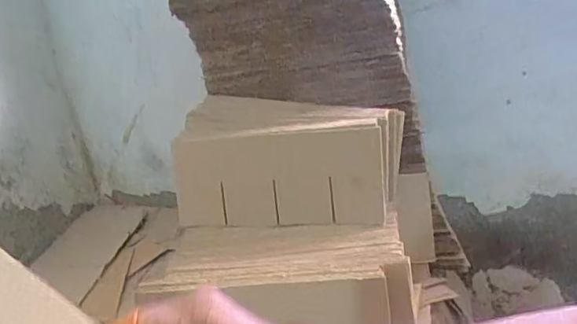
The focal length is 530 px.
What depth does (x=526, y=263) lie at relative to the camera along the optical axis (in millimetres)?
991

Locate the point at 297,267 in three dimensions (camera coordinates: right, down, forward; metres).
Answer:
(0.011, 0.132, 0.663)

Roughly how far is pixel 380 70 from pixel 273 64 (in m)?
0.164

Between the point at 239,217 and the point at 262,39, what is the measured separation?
0.271 metres

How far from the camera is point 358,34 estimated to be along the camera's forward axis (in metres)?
0.770

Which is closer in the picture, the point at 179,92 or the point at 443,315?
the point at 443,315

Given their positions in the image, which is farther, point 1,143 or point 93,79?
point 93,79

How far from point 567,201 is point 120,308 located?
2.574 feet

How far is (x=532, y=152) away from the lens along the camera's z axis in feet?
2.987

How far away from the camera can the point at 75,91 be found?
1078 mm

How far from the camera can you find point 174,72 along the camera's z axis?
1.003m

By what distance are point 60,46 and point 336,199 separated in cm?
68.7

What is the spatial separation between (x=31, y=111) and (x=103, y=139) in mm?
152

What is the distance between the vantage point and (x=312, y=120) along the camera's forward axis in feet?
2.477

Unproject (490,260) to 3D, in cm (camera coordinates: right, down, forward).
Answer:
(38.1, 18.7, 100.1)

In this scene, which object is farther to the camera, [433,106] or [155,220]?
[155,220]

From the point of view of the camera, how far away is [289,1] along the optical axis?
76.1 cm

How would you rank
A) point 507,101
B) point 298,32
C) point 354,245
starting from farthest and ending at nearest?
point 507,101 > point 298,32 > point 354,245

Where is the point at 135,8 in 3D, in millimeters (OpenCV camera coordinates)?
(-280, -281, 969)

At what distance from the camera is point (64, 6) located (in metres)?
1.012

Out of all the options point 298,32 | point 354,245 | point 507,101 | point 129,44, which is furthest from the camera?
point 129,44

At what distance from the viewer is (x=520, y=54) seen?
33.32 inches

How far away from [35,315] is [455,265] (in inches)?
26.36
